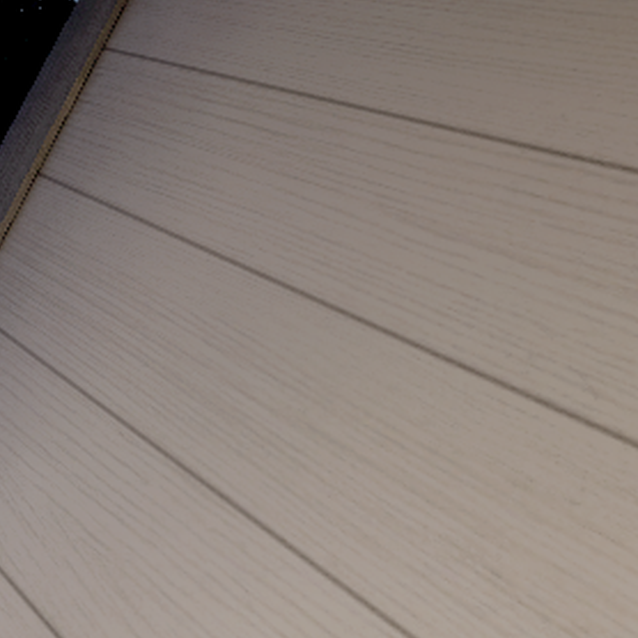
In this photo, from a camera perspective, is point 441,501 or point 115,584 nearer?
point 441,501

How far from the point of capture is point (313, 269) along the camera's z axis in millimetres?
805

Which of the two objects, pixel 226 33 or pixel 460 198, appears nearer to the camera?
pixel 460 198

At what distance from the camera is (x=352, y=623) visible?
28.3 inches

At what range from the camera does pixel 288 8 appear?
0.90 metres

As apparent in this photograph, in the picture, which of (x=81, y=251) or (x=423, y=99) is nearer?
(x=423, y=99)

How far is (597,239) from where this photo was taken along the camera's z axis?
684 millimetres

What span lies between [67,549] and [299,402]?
328 mm

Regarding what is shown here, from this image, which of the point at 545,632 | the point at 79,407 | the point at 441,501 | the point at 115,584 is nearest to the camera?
the point at 545,632

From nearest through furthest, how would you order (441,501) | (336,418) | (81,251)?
(441,501), (336,418), (81,251)

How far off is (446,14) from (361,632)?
2.02 ft

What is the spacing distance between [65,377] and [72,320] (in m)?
0.07

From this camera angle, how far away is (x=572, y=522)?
0.66 metres

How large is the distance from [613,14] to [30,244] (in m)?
0.79

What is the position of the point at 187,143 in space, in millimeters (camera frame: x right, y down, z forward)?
(-174, -232, 928)

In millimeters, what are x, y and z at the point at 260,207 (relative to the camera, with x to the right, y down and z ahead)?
(-71, -134, 853)

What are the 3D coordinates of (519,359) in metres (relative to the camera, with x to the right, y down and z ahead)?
(0.17, 0.03, 0.70)

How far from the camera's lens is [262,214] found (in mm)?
850

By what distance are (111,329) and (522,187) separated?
51cm

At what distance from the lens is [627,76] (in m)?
0.70

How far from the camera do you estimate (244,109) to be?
897 mm

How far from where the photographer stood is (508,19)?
76cm
